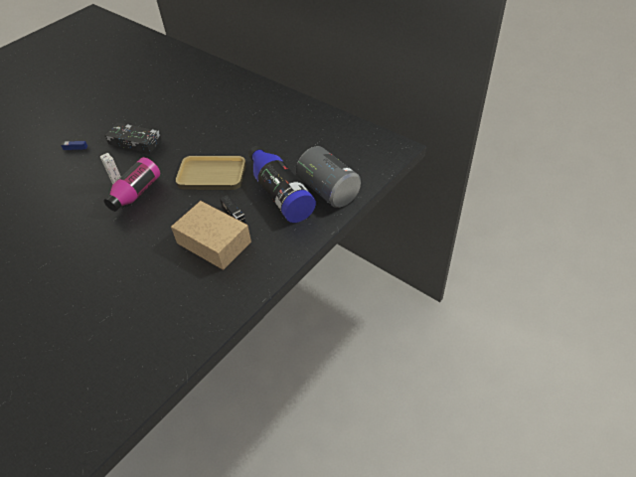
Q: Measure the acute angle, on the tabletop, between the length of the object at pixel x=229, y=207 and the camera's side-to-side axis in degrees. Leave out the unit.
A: 56
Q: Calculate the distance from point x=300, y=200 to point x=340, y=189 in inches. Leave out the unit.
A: 3
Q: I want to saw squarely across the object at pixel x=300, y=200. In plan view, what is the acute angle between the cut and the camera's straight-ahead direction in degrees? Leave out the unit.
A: 60
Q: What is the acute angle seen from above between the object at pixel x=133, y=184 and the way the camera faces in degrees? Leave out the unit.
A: 31
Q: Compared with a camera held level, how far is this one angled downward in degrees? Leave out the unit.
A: 49
